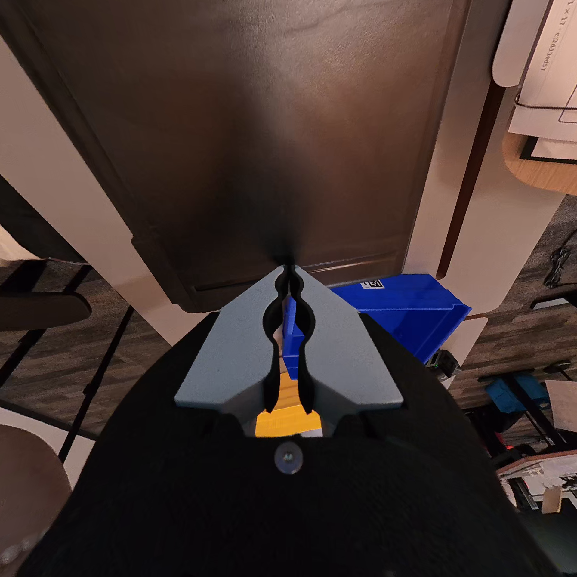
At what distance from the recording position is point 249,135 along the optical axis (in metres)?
0.104

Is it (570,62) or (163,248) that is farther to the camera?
(570,62)

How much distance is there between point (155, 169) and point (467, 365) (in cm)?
307.8

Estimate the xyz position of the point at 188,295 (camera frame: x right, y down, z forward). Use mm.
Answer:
(-67, 5, 161)

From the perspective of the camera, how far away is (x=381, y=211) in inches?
5.33

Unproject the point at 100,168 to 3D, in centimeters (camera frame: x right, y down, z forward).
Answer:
(-8.3, -5.3, 10.7)

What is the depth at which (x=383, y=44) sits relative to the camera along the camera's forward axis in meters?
0.089

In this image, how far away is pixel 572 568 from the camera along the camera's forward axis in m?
3.449

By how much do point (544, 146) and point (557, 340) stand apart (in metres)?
3.094

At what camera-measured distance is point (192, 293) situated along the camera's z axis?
6.29 inches

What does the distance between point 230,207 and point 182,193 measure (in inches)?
0.91

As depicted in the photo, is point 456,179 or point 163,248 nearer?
point 163,248

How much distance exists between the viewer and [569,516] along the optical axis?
3487 mm

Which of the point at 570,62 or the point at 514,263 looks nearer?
the point at 570,62

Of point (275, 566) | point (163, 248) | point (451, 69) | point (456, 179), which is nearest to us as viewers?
point (275, 566)

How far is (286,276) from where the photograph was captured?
124 mm

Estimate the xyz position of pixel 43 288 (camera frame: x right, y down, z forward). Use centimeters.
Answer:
(-129.0, -0.4, 127.5)

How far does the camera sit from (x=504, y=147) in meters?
0.241

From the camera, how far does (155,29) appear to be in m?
0.081

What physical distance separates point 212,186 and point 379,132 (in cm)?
8.1

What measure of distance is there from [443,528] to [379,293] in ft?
1.243

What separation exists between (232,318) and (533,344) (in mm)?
3173

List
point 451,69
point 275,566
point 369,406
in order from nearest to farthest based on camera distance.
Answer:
point 275,566, point 369,406, point 451,69
